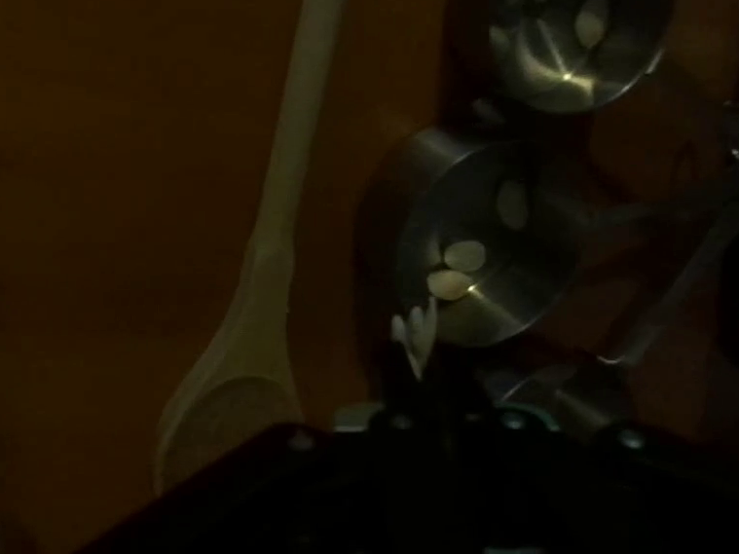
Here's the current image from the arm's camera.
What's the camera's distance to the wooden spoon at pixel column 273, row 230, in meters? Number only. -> 0.238
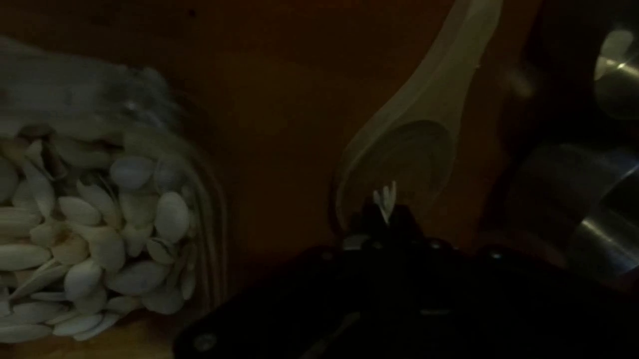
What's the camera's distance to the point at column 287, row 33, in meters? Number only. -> 0.132
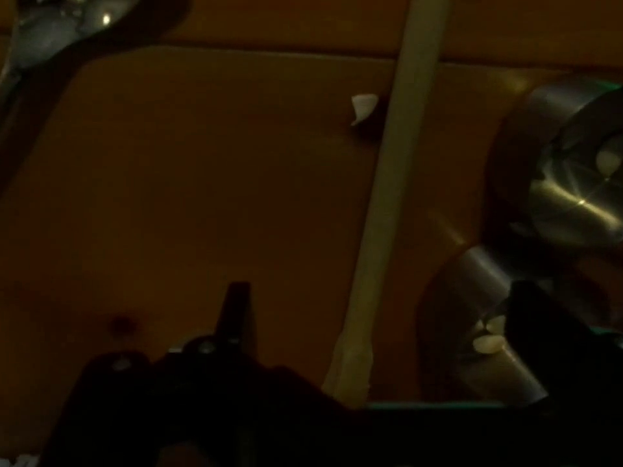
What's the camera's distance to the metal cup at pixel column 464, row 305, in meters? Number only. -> 0.195
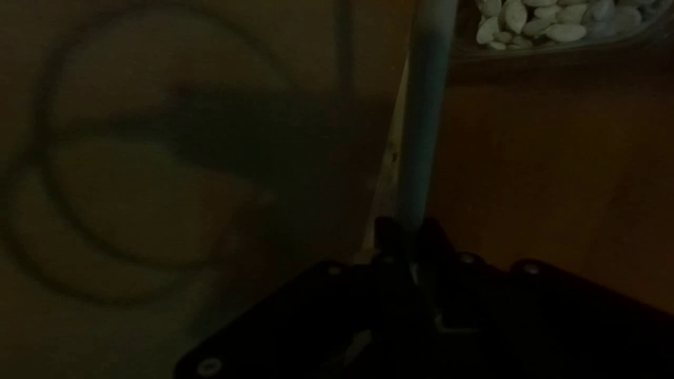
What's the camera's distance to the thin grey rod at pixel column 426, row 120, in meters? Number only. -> 0.136
